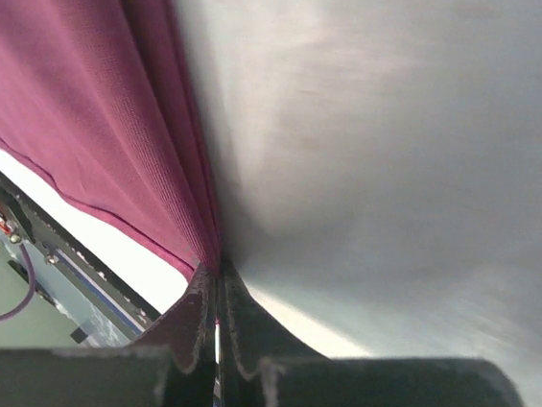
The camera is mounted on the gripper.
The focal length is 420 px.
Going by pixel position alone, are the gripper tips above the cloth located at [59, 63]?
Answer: no
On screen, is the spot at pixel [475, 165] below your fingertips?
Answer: no
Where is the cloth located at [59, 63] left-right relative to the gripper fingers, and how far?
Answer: left by 52 millimeters
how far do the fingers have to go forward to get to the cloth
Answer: ~44 millimeters
